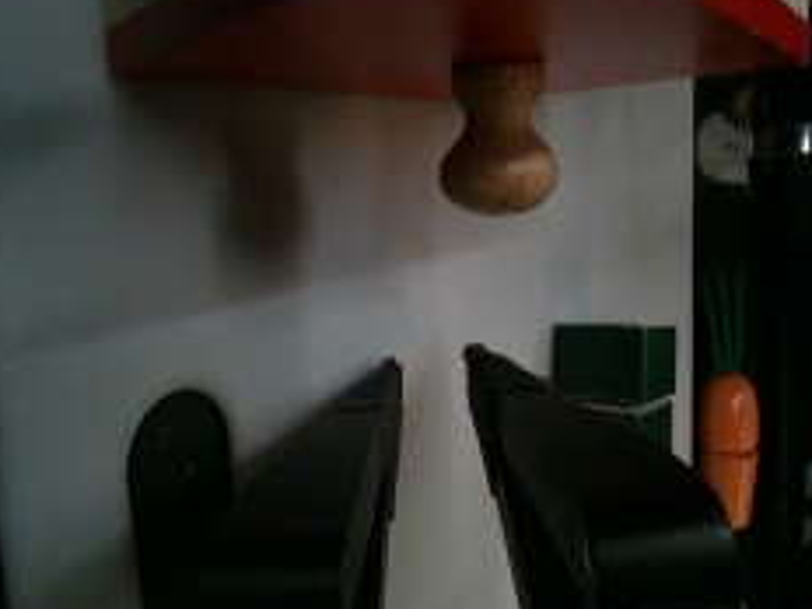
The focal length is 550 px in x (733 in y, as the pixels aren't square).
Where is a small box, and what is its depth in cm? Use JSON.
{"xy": [607, 362], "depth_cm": 18.9}
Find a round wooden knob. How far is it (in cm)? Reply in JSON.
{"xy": [498, 162], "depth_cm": 9.6}
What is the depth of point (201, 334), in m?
0.11
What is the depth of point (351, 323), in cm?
13.7
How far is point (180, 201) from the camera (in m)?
0.10
